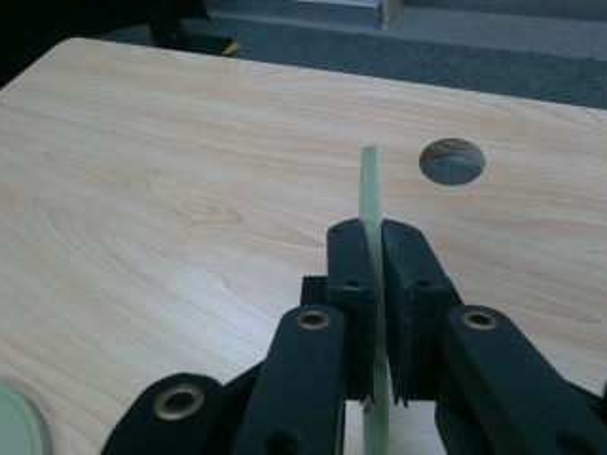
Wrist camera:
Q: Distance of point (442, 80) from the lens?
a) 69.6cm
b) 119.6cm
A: b
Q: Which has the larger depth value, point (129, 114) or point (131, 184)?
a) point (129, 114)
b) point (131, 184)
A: a
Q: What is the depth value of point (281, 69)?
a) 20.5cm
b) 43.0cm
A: b
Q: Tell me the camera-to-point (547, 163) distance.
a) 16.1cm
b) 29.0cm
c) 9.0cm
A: b
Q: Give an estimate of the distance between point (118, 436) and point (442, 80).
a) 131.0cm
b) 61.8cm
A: a
